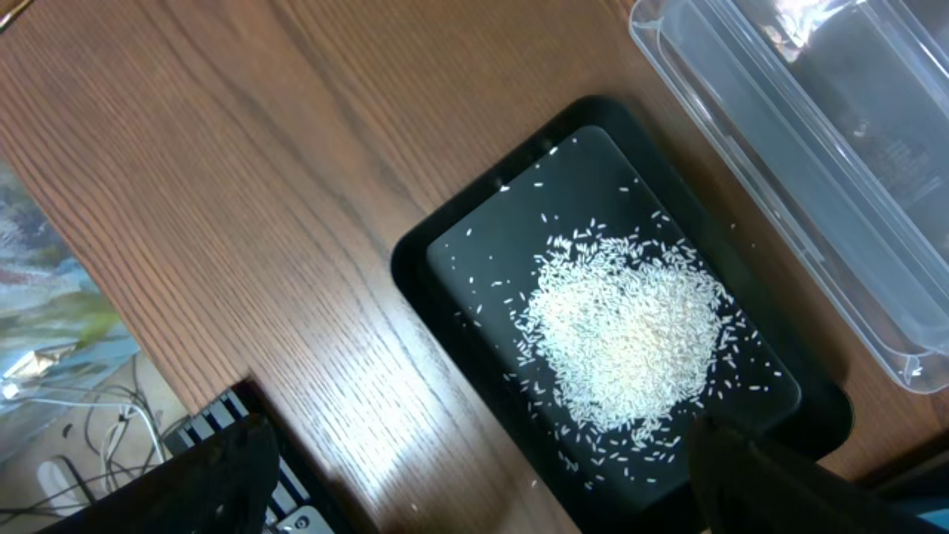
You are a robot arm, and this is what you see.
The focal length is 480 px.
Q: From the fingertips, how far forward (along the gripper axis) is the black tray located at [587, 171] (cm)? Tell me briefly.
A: Approximately 26.7 centimeters.
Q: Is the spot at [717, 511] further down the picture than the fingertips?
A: Yes.
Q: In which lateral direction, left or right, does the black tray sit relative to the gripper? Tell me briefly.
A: Easy: right.
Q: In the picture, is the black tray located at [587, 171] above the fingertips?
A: Yes.
